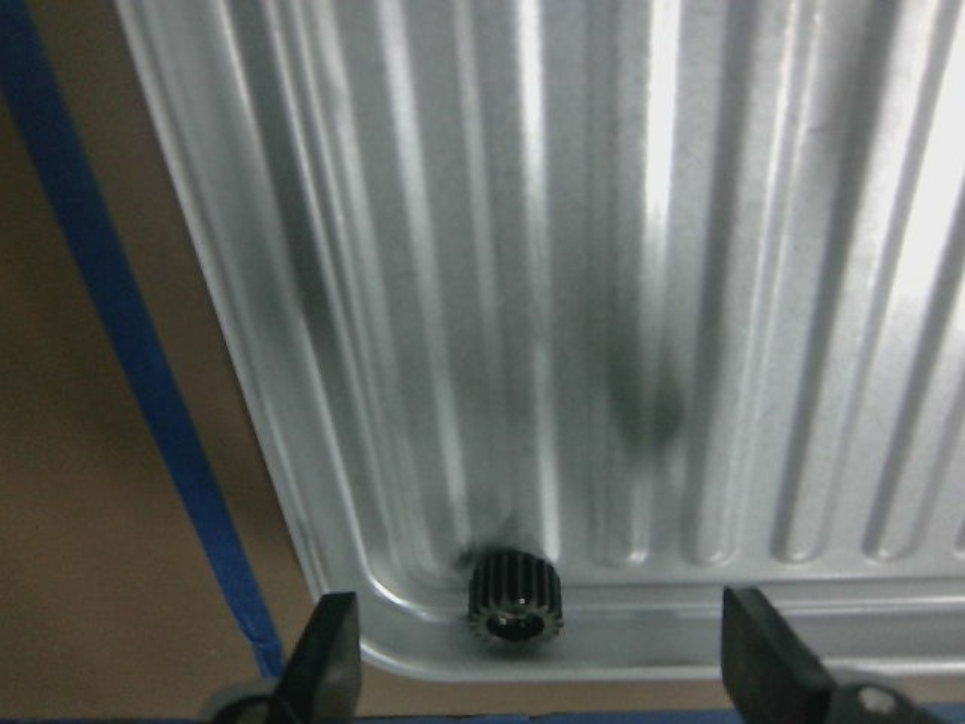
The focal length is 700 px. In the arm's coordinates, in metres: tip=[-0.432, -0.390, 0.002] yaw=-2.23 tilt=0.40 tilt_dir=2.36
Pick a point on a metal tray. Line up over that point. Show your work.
Metal tray: at (603, 302)
Where the gripper would land: (537, 614)
Offset right in the picture ≈ 0.012 m
Offset up in the picture ≈ 0.075 m
Picture right, in the arm's axes = (cos(yaw), sin(yaw)) = (cos(-2.23), sin(-2.23)) = (-0.612, -0.790)
Picture up, in the arm's axes = (-sin(yaw), cos(yaw)) = (0.790, -0.612)
Move = offset right × picture right + offset up × picture up = 0.012 × (-0.612, -0.790) + 0.075 × (0.790, -0.612) = (0.052, -0.055) m
New position = tip + move = (-0.432, -0.390) + (0.052, -0.055) = (-0.380, -0.445) m
Length of the move = √(0.052² + (-0.055)²) = 0.076 m
Already lined up (within 0.02 m)? 0.076 ≥ 0.02, so no
